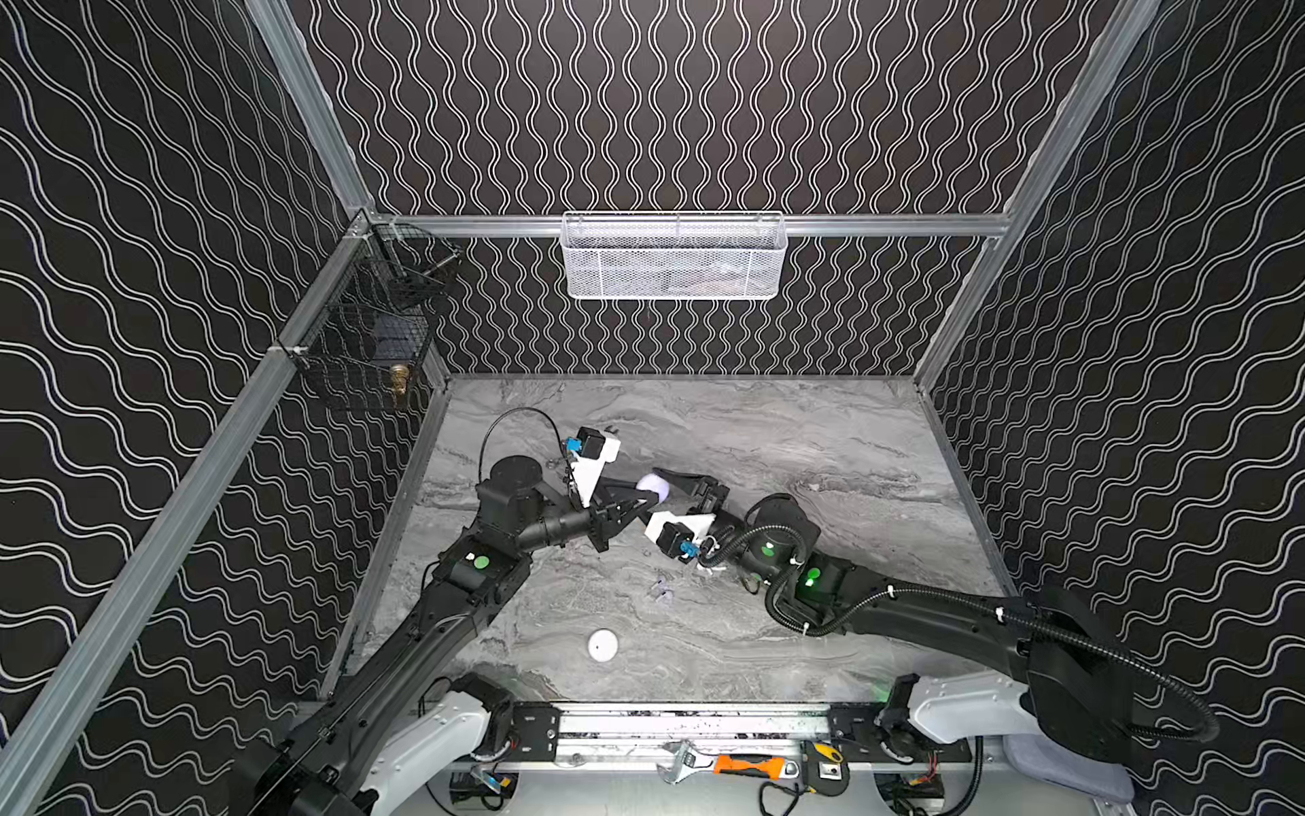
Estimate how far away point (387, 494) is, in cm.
104.4
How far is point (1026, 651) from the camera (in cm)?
43.7
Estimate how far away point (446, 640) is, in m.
0.49
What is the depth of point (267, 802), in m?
0.43
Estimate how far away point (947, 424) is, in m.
1.19
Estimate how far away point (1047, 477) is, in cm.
86.3
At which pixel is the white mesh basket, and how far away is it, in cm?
(717, 262), 96.5 cm
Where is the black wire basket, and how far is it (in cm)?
(370, 332), 93.1 cm
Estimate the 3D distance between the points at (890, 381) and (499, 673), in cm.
105.1
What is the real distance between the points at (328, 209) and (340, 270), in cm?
12.1
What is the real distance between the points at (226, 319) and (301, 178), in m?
0.30
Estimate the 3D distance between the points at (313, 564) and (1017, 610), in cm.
94.9
